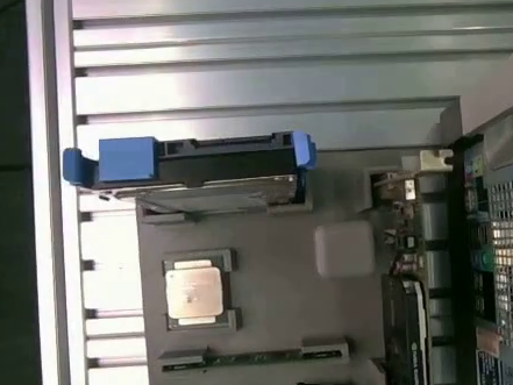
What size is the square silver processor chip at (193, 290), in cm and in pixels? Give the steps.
True size ~ 4.8 cm
Endpoints: (192, 262), (196, 324)
Size in pixels = sqrt((196 - 192)**2 + (324 - 262)**2) = 62 px
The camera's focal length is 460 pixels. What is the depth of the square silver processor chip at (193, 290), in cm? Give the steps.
Depth = focal length * true size / size in pixels = 460 * 4.8 / 62 = 35.6 cm
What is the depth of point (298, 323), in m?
0.37
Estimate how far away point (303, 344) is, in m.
0.35
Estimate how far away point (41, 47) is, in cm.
37.4
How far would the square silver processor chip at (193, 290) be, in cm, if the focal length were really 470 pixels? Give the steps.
Depth = focal length * true size / size in pixels = 470 * 4.8 / 62 = 36.4 cm
